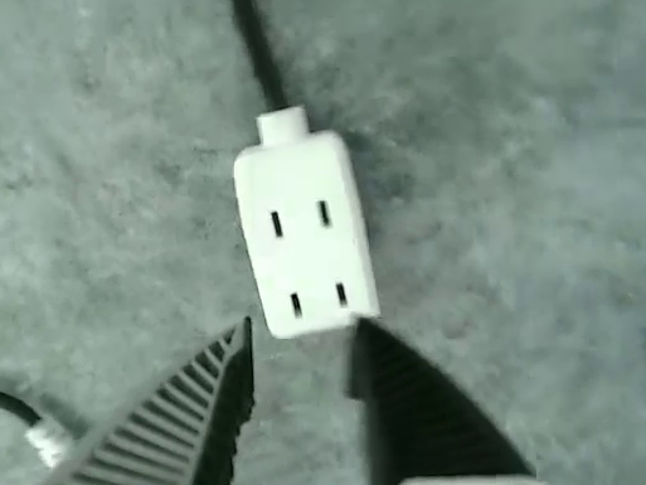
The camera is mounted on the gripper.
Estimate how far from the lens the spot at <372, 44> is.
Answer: 0.133 metres
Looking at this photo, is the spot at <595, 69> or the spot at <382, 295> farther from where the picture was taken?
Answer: the spot at <382, 295>
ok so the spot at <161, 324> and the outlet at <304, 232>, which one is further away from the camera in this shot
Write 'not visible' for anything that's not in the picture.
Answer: the spot at <161, 324>
